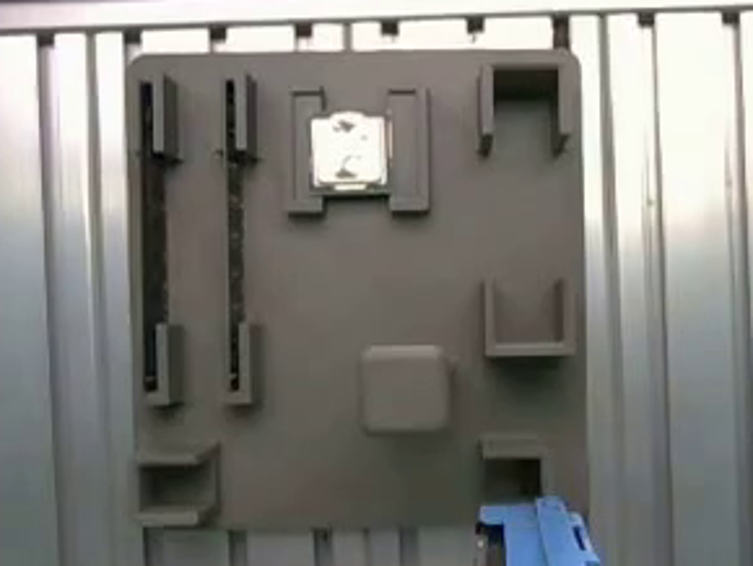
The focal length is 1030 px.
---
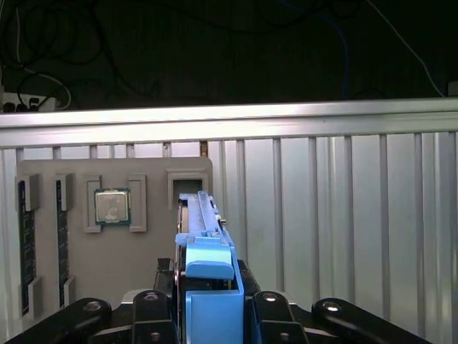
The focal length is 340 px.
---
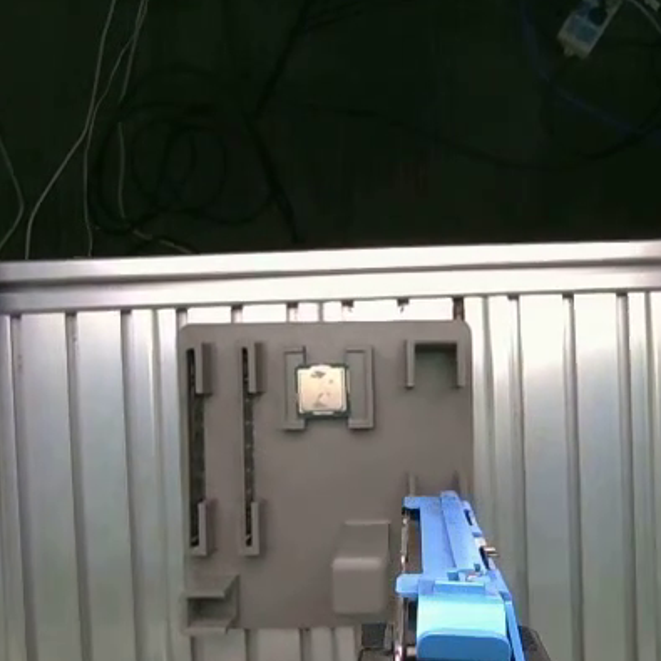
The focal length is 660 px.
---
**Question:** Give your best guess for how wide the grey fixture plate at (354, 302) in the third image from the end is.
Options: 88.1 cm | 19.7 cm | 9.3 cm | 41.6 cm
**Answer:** 19.7 cm

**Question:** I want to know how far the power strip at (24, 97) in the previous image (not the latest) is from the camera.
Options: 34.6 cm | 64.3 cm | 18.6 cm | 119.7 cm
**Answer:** 119.7 cm

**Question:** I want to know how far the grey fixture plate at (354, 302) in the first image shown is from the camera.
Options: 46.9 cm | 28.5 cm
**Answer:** 46.9 cm

